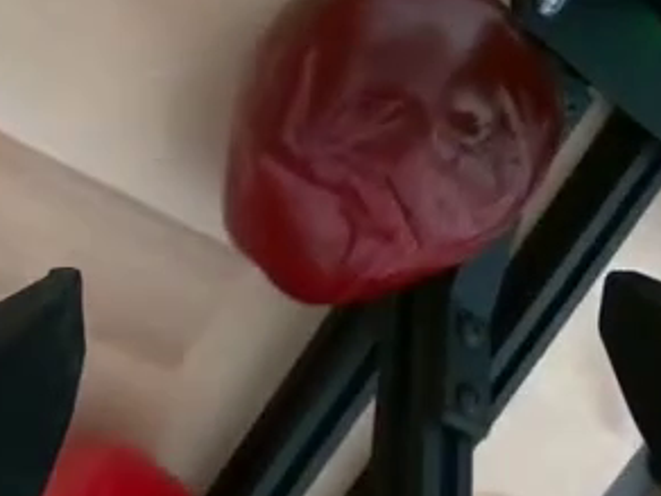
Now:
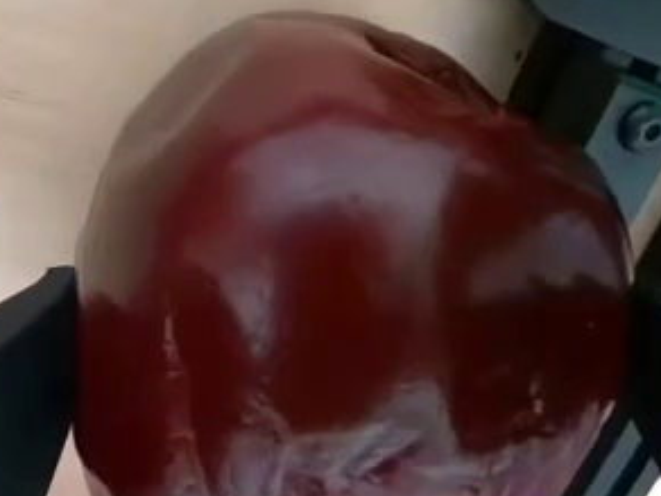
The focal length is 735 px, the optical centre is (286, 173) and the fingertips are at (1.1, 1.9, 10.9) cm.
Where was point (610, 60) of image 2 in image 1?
[557, 63]
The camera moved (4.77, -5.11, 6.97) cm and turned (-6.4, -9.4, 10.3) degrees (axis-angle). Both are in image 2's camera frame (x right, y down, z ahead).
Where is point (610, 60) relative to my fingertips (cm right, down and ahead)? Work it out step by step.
Match in image 1: (557, 63)
Lens distortion: small
Without the rotation = (557, 63) rotated by (6.4, 9.4, -10.3) degrees = (679, -99)
Disparity in y = -99 − 60 = -159 px
Pixels from centre = -99 − 173 = -272 px
Depth = (focal length × move down − pixels from centre × move ahead) / disparity = (735 × (-5.11) − (-272) × 6.97) / (-159) = (-3755.85 − (-1895.84)) / (-159) = -1860.01 / (-159) = 11.7 cm
Right of the camera = (x − centre x) × depth / focal length = (610 − 286) × 11.7 / 735 = 5.2 cm
Down from the camera = (y − centre y) × depth / focal length = (60 − 173) × 11.7 / 735 = -1.8 cm
From the fingertips = (right, down, depth) − fingertips = (5.2, -1.8, 11.7) − (1.1, 1.9, 10.9) = (4.1, -3.7, 0.8) cm
Between the fingers? no
